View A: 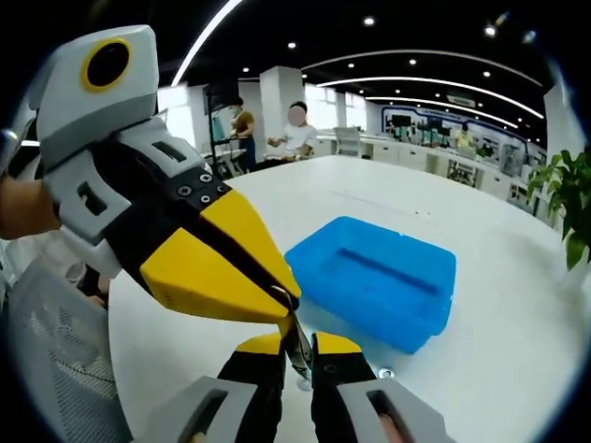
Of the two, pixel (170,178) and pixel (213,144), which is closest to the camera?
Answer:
Pixel (170,178)
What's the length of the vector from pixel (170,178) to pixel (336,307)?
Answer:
Approximately 17.9 cm
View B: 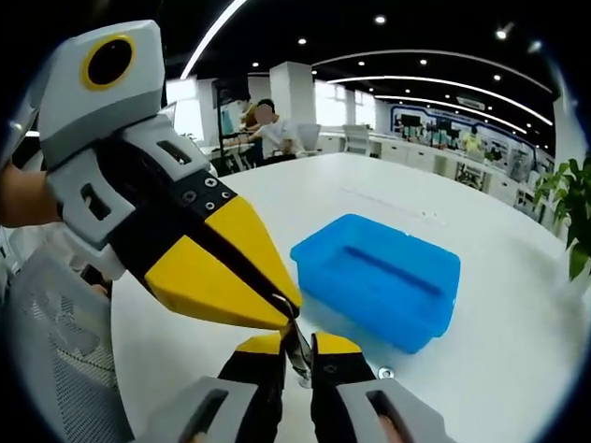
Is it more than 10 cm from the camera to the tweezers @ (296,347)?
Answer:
No
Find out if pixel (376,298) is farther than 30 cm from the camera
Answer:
No
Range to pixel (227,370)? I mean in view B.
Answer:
Approximately 5.8 cm
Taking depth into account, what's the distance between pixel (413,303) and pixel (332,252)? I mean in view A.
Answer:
Approximately 13.1 cm
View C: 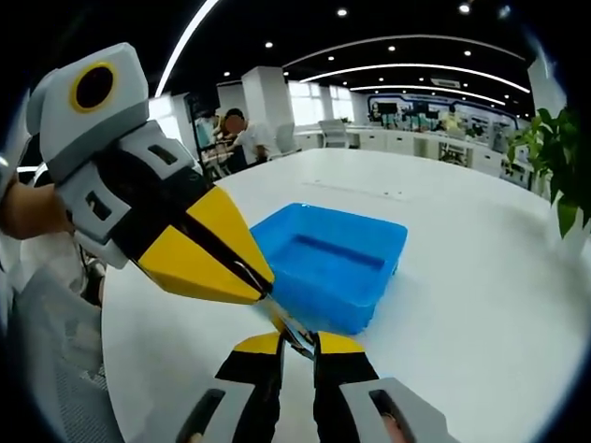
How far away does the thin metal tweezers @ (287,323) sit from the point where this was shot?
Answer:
Approximately 8.1 cm
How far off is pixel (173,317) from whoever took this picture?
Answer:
Approximately 18.6 cm
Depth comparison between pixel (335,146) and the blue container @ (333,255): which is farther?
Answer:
Pixel (335,146)
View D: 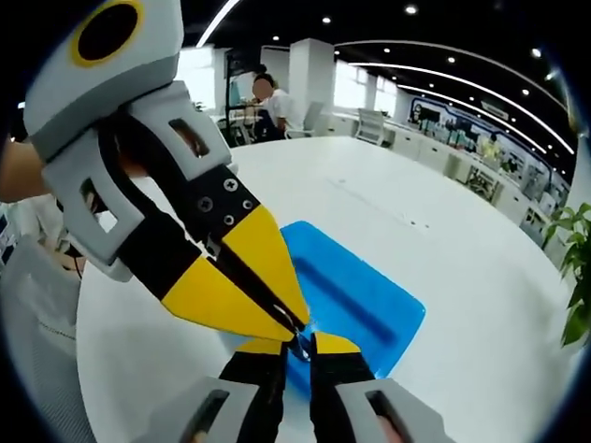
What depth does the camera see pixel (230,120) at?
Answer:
Approximately 178.5 cm
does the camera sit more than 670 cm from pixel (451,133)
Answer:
No
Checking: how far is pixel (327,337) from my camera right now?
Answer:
Approximately 8.6 cm
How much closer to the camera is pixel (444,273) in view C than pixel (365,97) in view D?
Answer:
420.7 cm
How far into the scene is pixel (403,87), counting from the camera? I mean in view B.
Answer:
Approximately 395.4 cm
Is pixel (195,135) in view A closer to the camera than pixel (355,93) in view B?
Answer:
Yes
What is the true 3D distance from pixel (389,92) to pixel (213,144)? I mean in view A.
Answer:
Approximately 546.8 cm
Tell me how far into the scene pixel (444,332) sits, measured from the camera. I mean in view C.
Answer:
Approximately 12.2 cm
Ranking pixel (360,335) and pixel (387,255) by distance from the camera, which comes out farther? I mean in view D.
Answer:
Pixel (387,255)
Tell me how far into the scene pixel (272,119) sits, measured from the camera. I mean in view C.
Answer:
Approximately 346.8 cm
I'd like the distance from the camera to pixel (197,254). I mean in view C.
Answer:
Approximately 6.6 cm
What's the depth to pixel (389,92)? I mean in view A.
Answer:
Approximately 444.8 cm
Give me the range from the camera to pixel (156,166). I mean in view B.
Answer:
Approximately 6.6 cm
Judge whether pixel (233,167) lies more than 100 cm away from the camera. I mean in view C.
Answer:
Yes
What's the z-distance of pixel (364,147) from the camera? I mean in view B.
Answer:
Approximately 250.7 cm
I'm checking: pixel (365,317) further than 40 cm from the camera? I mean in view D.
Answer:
No
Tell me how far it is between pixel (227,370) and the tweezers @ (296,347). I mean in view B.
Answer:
Approximately 3.4 cm
